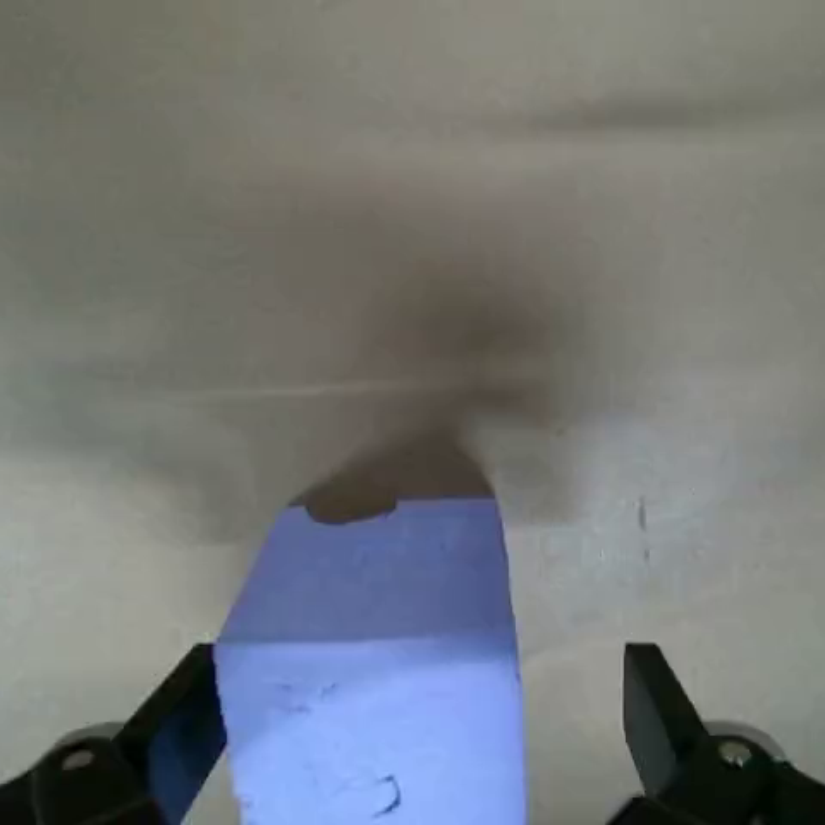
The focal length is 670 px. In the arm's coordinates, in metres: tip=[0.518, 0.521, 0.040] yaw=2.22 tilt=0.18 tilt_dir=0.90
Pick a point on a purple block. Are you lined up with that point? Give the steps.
Purple block: pixel (373, 671)
Where the gripper would land: (433, 648)
Gap right in the picture: about -0.010 m
Gap up in the picture: about 0.018 m, ignoring height (the point only appears below the landing spot because of the viewpoint)
Picture right, in the arm's axes = (cos(yaw), sin(yaw)) = (cos(2.22), sin(2.22)) = (-0.605, 0.797)
Picture up, in the arm's axes = (-sin(yaw), cos(yaw)) = (-0.797, -0.605)
Move = gap right * picture right + gap up * picture up = -0.010 * (-0.605, 0.797) + 0.018 * (-0.797, -0.605) = (-0.008, -0.019) m
Target = tip + move = (0.518, 0.521) + (-0.008, -0.019) = (0.510, 0.502) m
Distance to move = sqrt((-0.008)^2 + (-0.019)^2) = 0.021 m
Lined up (within 0.02 m)? 0.021 >= 0.02, so no
